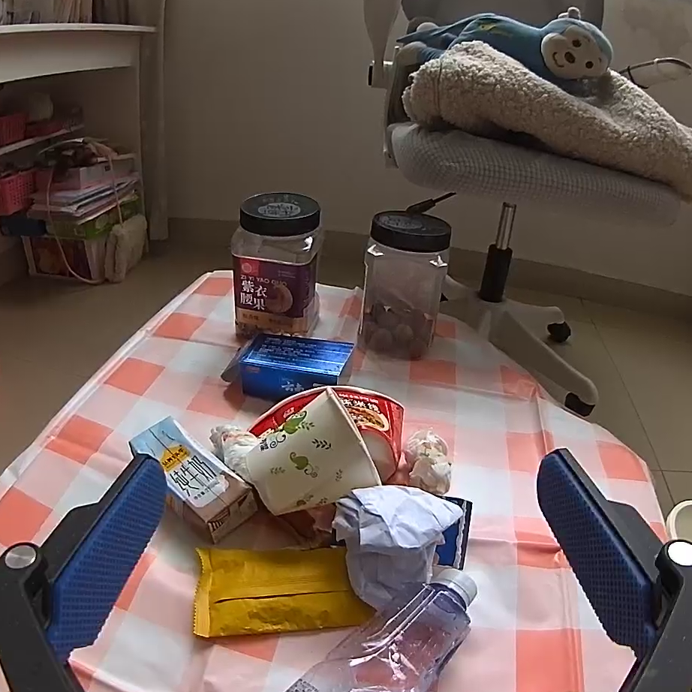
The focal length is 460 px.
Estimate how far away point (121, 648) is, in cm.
23.4
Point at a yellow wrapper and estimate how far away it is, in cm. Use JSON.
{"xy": [288, 590], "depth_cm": 28.2}
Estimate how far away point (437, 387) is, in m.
0.519
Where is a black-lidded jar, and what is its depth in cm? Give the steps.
Location: (276, 241)
Opposite edges: (233, 263), (316, 264)
Apparent size = √((316 - 233)² + (264 - 263)²) = 83 px
Real size ≈ 9.6 cm
Depth = focal length · real size / apparent size = 460 · 9.6 / 83 = 53.2 cm
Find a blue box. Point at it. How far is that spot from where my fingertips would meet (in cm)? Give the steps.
Where the fingertips would meet: pixel (351, 451), depth ≈ 13.1 cm
Blue box: pixel (276, 366), depth ≈ 46.3 cm
Ahead = object depth - fingertip depth = 46.3 - 13.1 = 33.2 cm
Right of the fingertips ≈ -7.6 cm
Down from the fingertips ≈ 0.1 cm
Straight-line distance = √(ahead² + right² + down²) = √(33.2² + (-7.6)² + 0.1²) = 34.1 cm
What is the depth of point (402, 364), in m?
0.553
